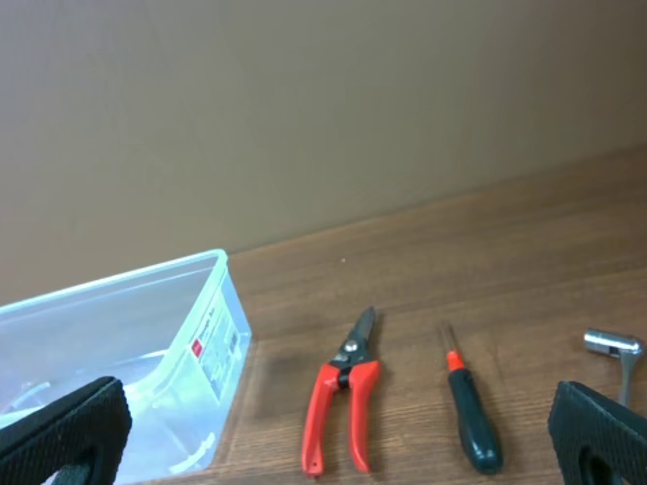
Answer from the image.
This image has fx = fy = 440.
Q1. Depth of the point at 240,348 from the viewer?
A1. approximately 415mm

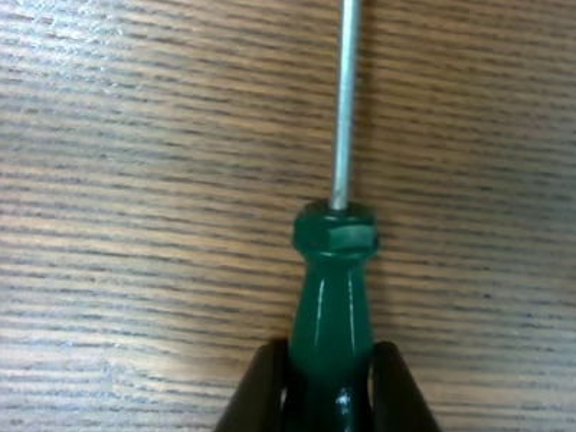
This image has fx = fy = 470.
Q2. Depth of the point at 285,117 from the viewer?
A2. approximately 88mm

